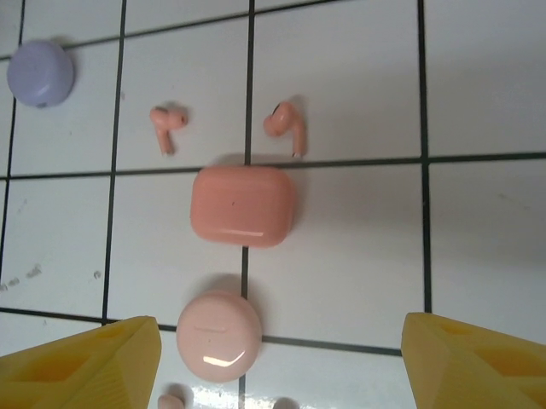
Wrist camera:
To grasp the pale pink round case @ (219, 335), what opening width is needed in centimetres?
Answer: 4.8 centimeters
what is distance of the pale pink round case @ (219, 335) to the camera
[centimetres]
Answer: 18.0 centimeters
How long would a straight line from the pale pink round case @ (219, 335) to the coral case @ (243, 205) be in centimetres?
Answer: 7.1 centimeters
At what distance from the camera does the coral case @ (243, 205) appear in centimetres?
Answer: 18.2 centimeters
